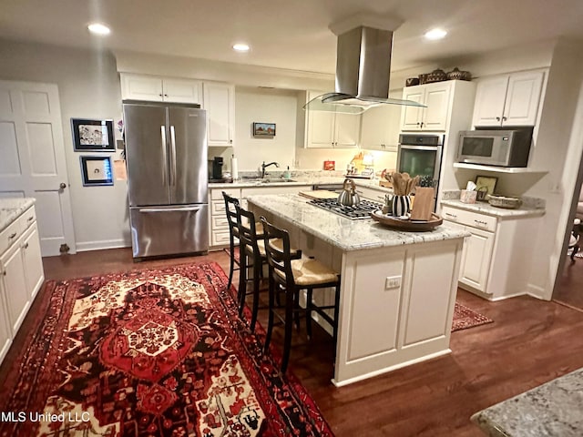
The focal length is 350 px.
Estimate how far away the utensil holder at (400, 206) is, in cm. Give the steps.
Opposite edges: (400, 195), (400, 216)
Real size ≈ 14.9 cm
Size in pixels = 216 - 195 = 21 px
Depth = focal length · real size / size in pixels = 350 · 14.9 / 21 = 248.3 cm
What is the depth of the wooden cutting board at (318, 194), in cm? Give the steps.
Opposite edges: (299, 194), (338, 194)
Real size ≈ 39.5 cm
Size in pixels = 338 - 299 = 39 px
Depth = focal length · real size / size in pixels = 350 · 39.5 / 39 = 354.5 cm
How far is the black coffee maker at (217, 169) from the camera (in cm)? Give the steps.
Opposite edges: (217, 156), (217, 180)
Real size ≈ 32.9 cm
Size in pixels = 180 - 156 = 24 px
Depth = focal length · real size / size in pixels = 350 · 32.9 / 24 = 479.8 cm
